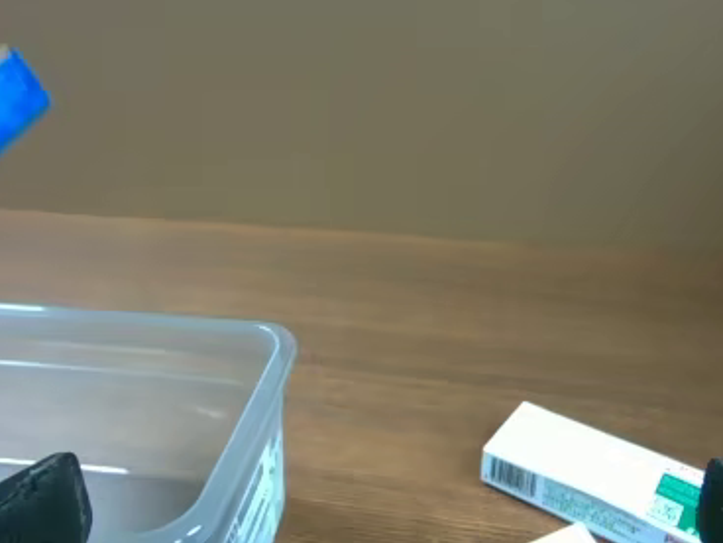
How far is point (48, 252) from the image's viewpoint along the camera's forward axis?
24.86 inches

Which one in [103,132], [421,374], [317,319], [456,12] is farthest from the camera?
[103,132]

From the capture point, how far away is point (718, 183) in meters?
0.556

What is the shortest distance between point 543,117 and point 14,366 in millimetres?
449

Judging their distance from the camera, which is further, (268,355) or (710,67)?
(710,67)

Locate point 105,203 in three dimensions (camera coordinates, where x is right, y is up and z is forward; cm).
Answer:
(-27.3, 7.3, 70.4)

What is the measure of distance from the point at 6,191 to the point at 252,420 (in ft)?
1.986

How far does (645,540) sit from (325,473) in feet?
0.546

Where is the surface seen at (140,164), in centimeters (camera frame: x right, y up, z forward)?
(-22.6, 11.1, 67.2)

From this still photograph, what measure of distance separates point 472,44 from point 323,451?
14.52 inches

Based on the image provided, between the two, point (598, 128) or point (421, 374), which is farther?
point (598, 128)

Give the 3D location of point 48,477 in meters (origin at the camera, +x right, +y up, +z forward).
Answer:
(-0.041, -0.027, 0.088)

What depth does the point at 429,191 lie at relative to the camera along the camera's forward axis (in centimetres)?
61.9

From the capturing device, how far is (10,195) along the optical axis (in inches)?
28.58

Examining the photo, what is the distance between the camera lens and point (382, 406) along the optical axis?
0.407 meters

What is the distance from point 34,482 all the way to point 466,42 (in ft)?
1.747

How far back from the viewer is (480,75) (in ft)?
1.831

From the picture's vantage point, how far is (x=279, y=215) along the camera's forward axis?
0.666 m

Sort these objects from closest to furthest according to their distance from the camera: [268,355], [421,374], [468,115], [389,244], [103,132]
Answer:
[268,355] < [421,374] < [468,115] < [389,244] < [103,132]

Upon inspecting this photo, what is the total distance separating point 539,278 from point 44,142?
0.524 metres

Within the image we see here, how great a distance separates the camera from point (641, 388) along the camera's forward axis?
1.342 ft

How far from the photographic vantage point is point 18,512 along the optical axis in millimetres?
81
